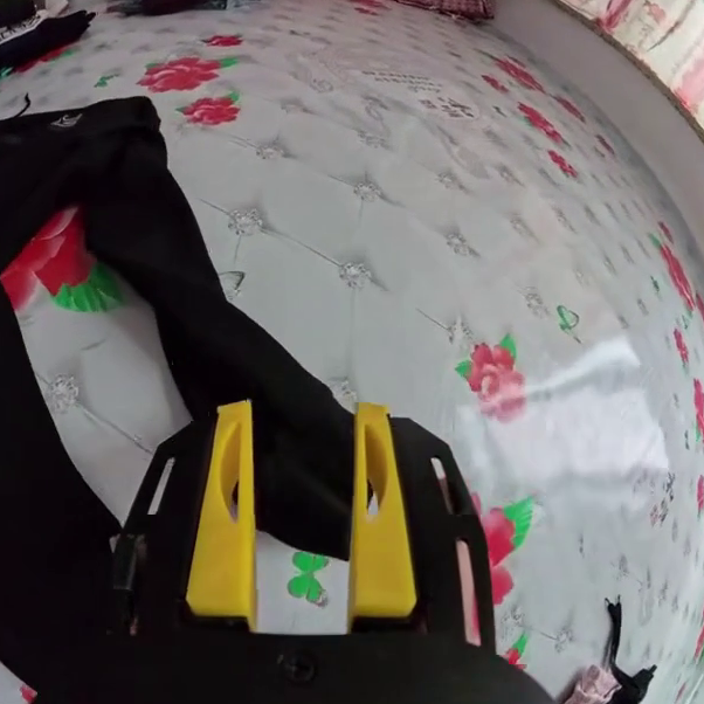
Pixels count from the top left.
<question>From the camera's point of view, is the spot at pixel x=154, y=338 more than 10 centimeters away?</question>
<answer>yes</answer>
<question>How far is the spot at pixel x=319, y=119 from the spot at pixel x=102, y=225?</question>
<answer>roughly 33.9 centimeters</answer>
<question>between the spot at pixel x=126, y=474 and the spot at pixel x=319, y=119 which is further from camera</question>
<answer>the spot at pixel x=319, y=119</answer>
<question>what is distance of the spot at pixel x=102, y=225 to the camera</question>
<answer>roughly 25.8 centimeters</answer>
